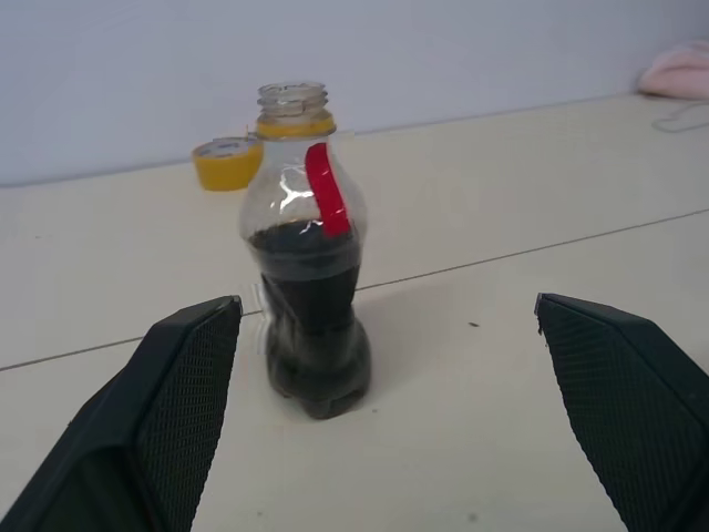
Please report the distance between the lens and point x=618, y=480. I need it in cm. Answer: 7.4
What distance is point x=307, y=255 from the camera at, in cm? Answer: 17.4
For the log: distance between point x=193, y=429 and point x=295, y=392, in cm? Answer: 14.2
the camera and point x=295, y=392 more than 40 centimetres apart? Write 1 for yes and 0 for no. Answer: 0
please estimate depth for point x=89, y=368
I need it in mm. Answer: 261
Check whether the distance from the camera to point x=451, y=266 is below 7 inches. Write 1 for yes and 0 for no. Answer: 0
